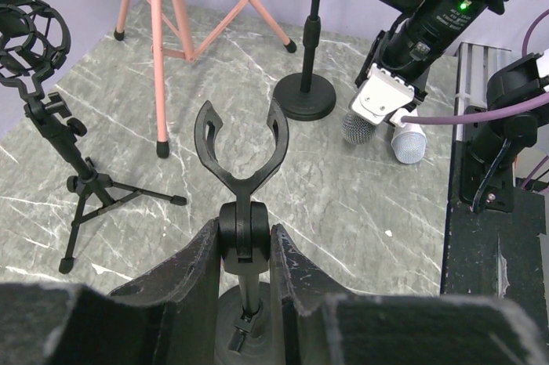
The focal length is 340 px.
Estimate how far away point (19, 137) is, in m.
0.56
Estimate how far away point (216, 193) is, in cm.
49.8
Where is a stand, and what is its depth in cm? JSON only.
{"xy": [303, 93], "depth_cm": 58.5}
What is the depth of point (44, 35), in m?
0.35
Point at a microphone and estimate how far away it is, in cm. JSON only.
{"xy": [359, 129], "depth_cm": 48.7}
